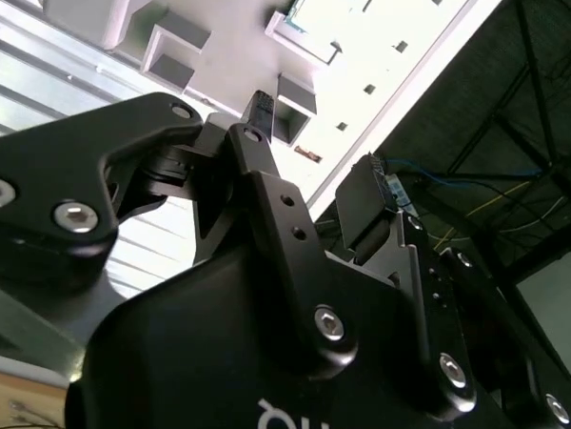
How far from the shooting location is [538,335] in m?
1.06

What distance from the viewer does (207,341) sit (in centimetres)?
6.3

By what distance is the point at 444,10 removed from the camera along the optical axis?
0.28 m

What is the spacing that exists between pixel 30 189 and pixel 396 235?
97 mm

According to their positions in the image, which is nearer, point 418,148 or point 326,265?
point 326,265

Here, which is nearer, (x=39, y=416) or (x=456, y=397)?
(x=456, y=397)

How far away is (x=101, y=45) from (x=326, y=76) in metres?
0.19

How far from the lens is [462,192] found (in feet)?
4.50

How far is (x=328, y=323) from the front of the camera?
0.07m

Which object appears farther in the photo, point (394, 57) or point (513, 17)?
point (513, 17)

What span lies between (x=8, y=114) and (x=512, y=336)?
40.2cm

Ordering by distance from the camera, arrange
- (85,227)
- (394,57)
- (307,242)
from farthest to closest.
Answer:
(394,57), (307,242), (85,227)

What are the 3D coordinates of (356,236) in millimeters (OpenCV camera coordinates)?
(26, 8, 138)

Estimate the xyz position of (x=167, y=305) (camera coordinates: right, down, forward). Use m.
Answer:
(-0.020, 0.016, 0.064)

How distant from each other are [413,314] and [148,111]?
0.08m

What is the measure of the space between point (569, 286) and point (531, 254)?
13.8 centimetres

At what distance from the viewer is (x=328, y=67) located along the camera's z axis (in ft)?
0.94

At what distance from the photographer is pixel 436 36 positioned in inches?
11.35

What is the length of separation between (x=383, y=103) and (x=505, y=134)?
1121 mm

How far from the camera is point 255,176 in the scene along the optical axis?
94 millimetres

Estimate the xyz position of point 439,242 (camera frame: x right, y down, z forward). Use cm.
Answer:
(61.9, 11.3, 152.1)

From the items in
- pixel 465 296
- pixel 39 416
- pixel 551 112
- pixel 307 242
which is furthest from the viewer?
pixel 551 112

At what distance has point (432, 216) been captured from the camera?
1449 mm
